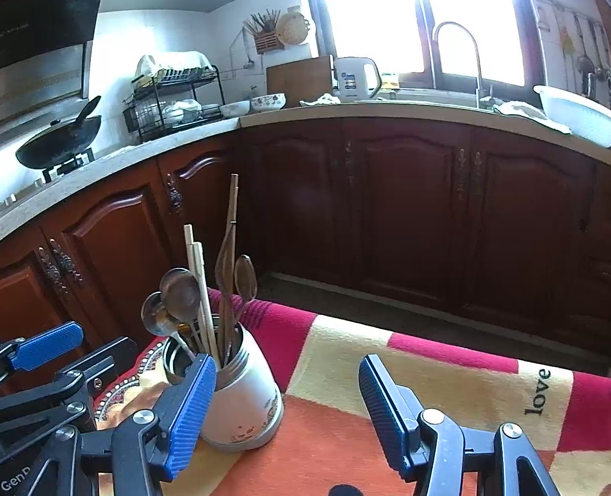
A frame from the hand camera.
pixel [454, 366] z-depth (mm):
258
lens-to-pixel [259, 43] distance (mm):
1302
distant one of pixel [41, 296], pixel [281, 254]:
pixel [281, 254]
